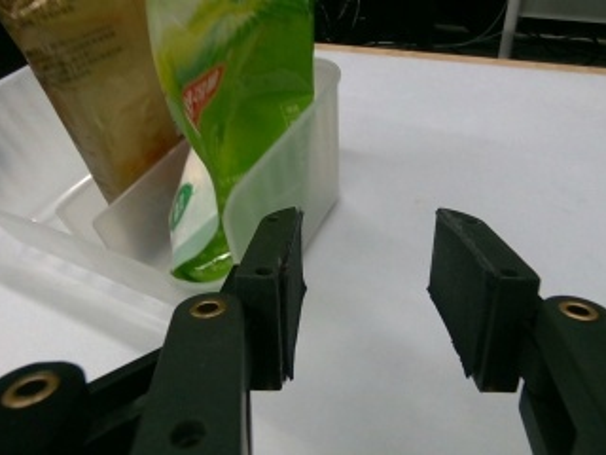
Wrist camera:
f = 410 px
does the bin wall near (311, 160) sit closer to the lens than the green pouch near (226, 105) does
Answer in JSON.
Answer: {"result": false}
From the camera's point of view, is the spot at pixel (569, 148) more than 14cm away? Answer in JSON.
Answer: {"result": true}
